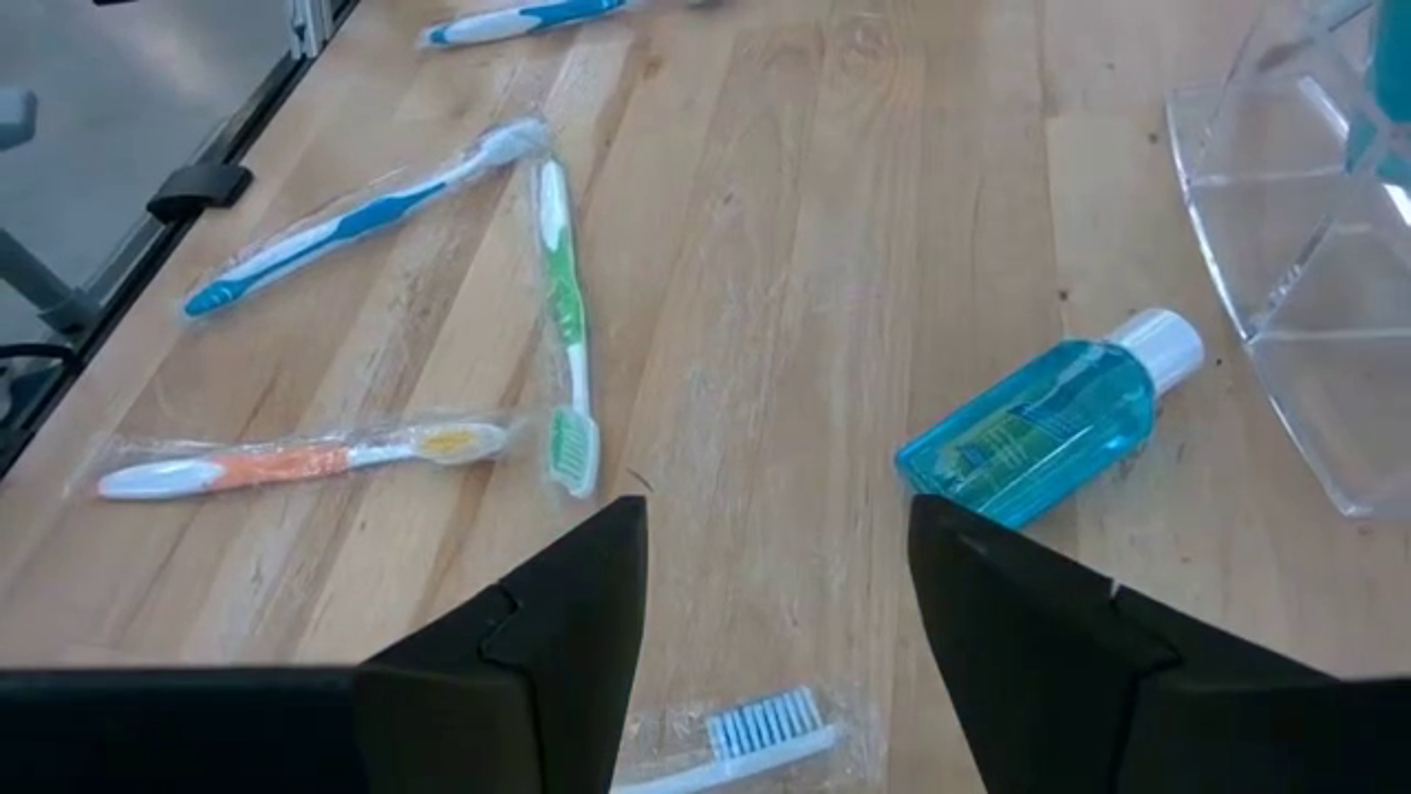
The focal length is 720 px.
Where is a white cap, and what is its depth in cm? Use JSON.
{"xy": [1158, 338], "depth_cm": 19.9}
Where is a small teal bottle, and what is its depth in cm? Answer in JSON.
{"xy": [1026, 442], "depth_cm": 19.2}
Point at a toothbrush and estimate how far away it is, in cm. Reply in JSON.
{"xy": [512, 140], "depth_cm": 34.6}
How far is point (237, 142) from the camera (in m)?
0.415
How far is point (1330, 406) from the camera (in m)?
0.197
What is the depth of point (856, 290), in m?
0.257
